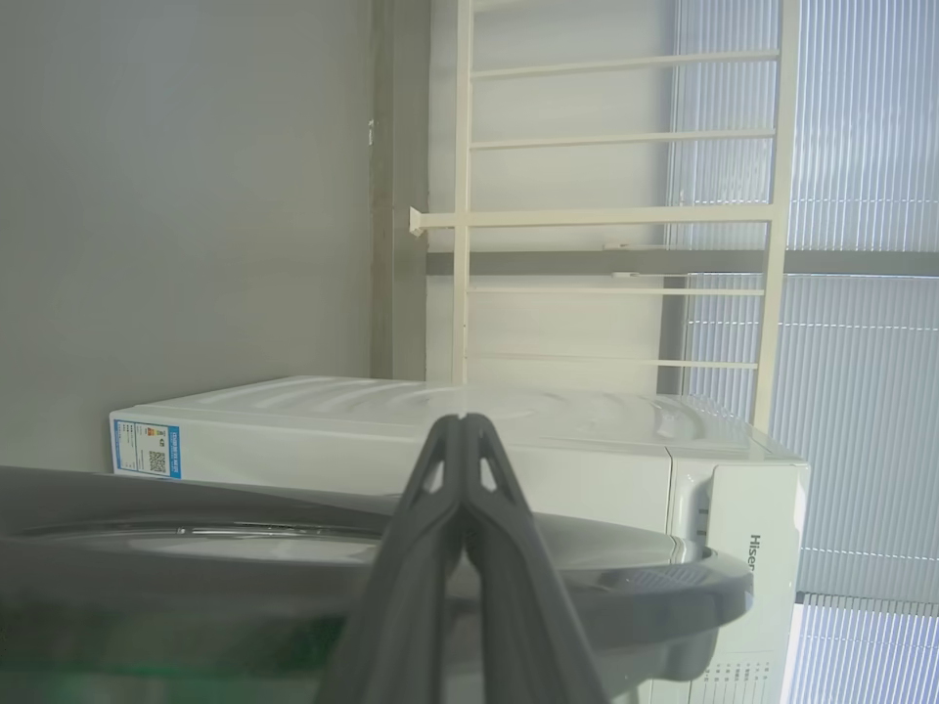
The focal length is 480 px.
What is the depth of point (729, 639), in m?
0.412
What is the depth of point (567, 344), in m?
1.195
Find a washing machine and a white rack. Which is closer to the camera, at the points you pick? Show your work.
Washing machine: pixel (648, 462), depth ≈ 42.6 cm
White rack: pixel (770, 213), depth ≈ 95.1 cm
Compare the depths: 42.6 < 95.1
Answer: washing machine
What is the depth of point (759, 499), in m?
0.399
